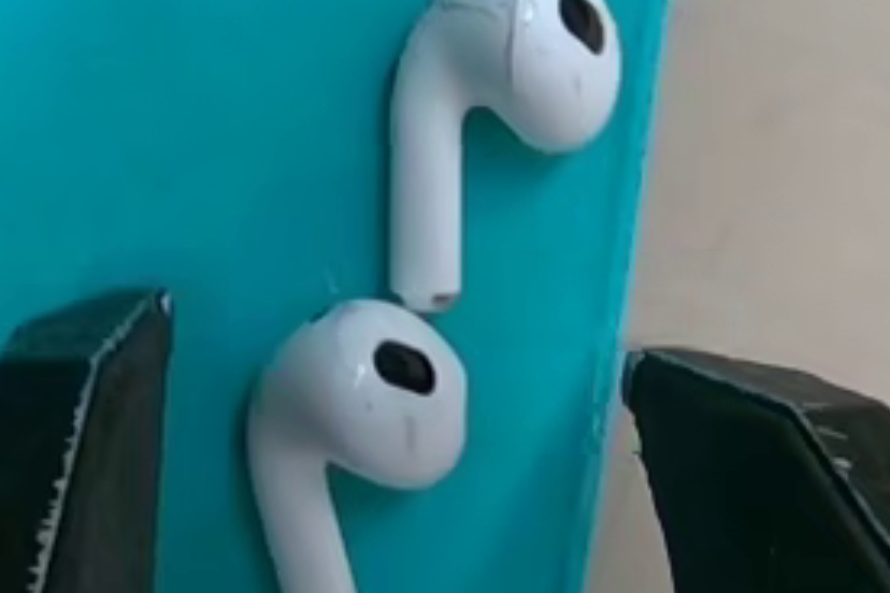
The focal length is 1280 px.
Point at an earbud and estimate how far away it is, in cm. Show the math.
Position in the image: (365, 394)
Edge pixels: (276, 573), (413, 317)
Size in pixels = sqrt((413 - 276)^2 + (573 - 317)^2) = 290 px
Physical size ≈ 2.4 cm
Depth = focal length * physical size / size in pixels = 1280 * 2.4 / 290 = 10.6 cm
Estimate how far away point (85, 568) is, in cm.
7.1
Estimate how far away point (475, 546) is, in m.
0.113
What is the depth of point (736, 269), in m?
0.117
